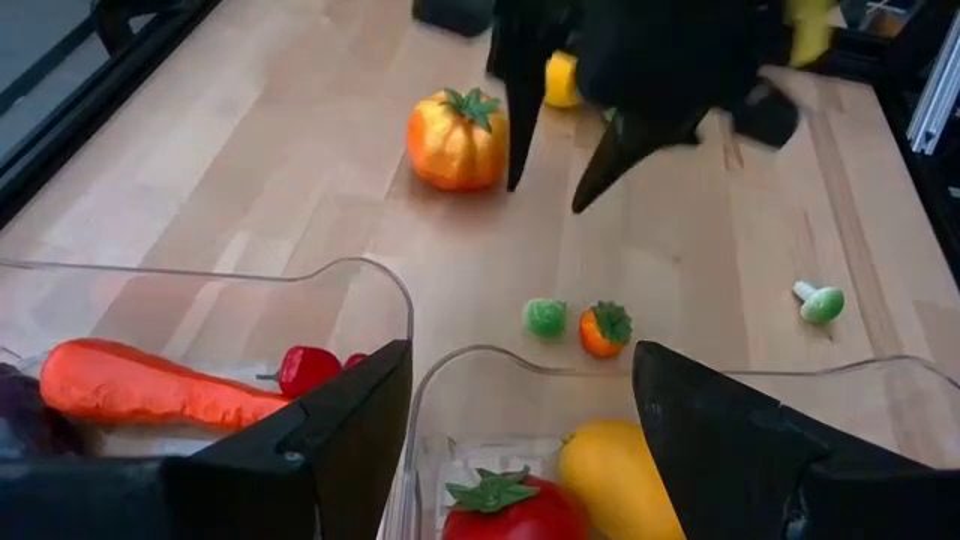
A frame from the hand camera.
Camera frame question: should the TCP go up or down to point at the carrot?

down

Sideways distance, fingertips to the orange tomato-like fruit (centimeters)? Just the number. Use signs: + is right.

-3.1

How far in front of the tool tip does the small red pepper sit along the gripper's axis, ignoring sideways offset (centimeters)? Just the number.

13.8

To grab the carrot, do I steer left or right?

left

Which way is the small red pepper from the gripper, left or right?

left

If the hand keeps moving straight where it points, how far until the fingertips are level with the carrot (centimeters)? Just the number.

11.9

